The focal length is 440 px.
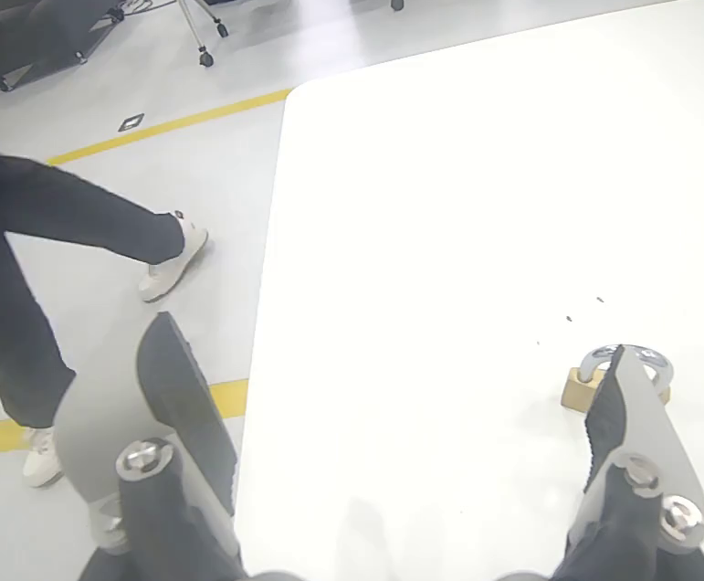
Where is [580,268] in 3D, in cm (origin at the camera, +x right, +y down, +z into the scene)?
(14.2, -1.5, 25.9)

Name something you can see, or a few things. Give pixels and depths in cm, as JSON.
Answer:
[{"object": "lock", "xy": [575, 391], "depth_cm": 19.8}]

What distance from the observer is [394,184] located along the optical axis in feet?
1.16

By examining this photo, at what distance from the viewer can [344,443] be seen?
236mm

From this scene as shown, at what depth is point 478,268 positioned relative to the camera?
281 mm

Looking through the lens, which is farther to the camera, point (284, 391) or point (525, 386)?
point (284, 391)

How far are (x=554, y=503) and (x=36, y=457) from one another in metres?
1.40

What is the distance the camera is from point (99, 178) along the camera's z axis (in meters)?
2.06

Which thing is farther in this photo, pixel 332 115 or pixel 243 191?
pixel 243 191

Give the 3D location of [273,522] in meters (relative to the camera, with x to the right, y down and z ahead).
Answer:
(-0.042, 0.121, 0.222)

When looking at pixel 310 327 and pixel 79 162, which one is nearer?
pixel 310 327

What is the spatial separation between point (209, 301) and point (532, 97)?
1.18 m

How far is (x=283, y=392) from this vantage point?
0.27 metres

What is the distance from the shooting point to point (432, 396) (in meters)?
0.24

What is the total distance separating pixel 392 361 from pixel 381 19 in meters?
2.42

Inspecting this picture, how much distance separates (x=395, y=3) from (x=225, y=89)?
94.9 centimetres

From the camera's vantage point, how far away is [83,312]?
5.058 ft

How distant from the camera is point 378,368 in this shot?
258 mm
